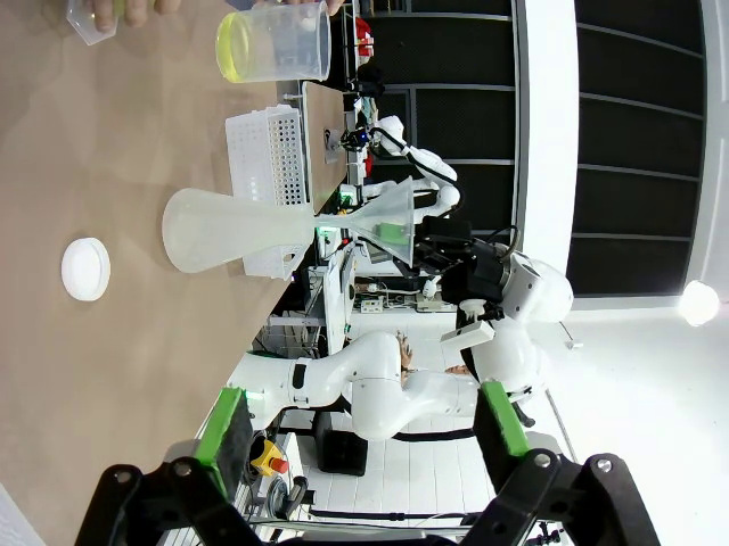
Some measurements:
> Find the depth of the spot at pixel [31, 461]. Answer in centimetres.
Close to 21.0 centimetres.
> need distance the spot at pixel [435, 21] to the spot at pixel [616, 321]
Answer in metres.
About 4.248 metres.
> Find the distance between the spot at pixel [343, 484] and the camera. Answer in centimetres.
287.7 centimetres from the camera.
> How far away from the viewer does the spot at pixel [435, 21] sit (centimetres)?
It's about 374.5 centimetres away.
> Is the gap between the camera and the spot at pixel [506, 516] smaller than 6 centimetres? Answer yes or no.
no
